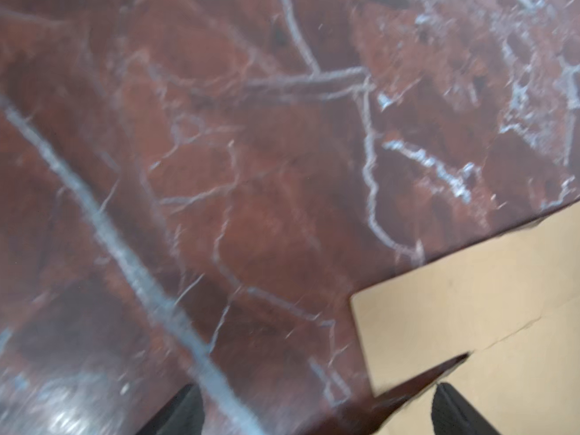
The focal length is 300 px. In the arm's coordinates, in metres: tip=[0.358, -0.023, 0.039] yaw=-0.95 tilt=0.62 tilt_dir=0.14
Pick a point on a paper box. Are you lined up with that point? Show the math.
Paper box: at (537, 289)
Going straight down, the gripper lands at: (290, 368)
Error right in the image ≈ 0.141 m
Error up in the image ≈ 0.026 m
Image right, in the arm's axes = (cos(yaw), sin(yaw)) = (cos(-0.95), sin(-0.95)) = (0.582, -0.813)
Image up, in the arm's axes = (-sin(yaw), cos(yaw)) = (0.813, 0.582)
Move = error right · image right + error up · image up = 0.141 · (0.582, -0.813) + 0.026 · (0.813, 0.582) = (0.103, -0.100) m
Goal = tip + move = (0.358, -0.023) + (0.103, -0.100) = (0.461, -0.123) m
Length of the move = √(0.103² + (-0.100)²) = 0.144 m
Lined up (within 0.02 m)? 0.144 ≥ 0.02, so no
